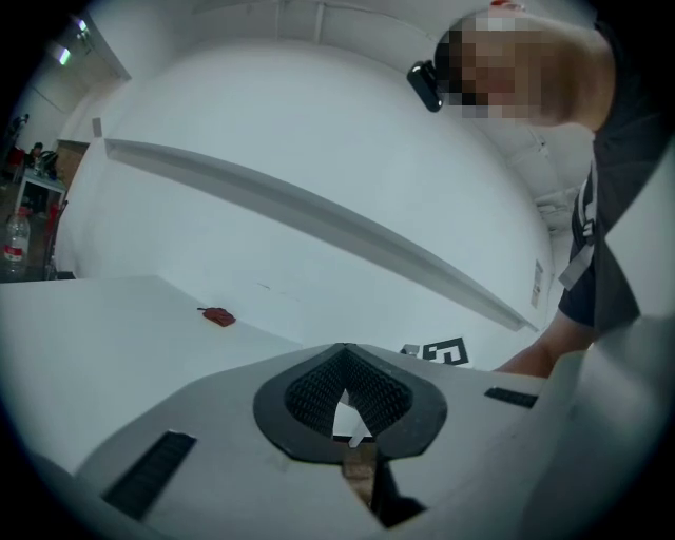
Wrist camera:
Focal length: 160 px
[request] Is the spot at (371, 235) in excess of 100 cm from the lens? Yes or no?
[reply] no
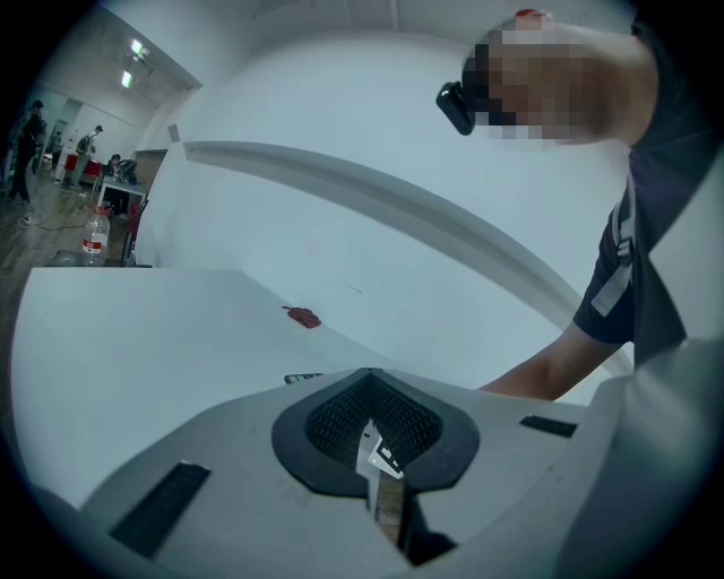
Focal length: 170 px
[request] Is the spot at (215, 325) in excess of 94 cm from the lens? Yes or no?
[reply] no
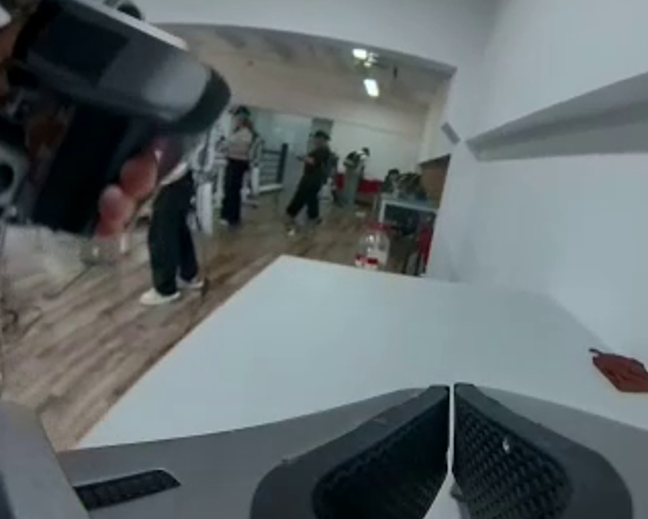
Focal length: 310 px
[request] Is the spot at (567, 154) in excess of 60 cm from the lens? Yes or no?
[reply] yes
